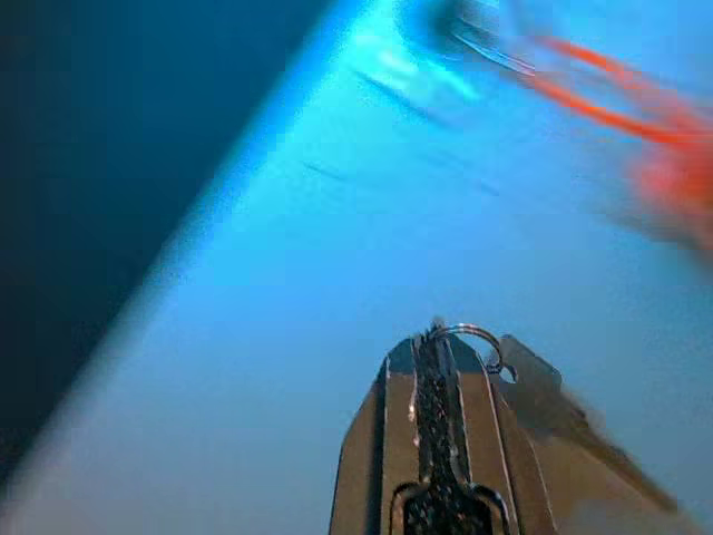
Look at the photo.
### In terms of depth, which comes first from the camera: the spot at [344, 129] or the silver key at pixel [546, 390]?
Looks like the silver key at pixel [546, 390].

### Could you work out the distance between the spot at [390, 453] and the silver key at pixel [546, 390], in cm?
Approximately 5.4 cm.

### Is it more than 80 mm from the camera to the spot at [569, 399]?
Yes

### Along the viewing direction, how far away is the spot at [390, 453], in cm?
Roughly 7.1 cm.

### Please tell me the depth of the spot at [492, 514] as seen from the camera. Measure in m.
It's 0.063 m away.

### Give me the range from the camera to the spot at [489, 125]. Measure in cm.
It's 13.6 cm away.

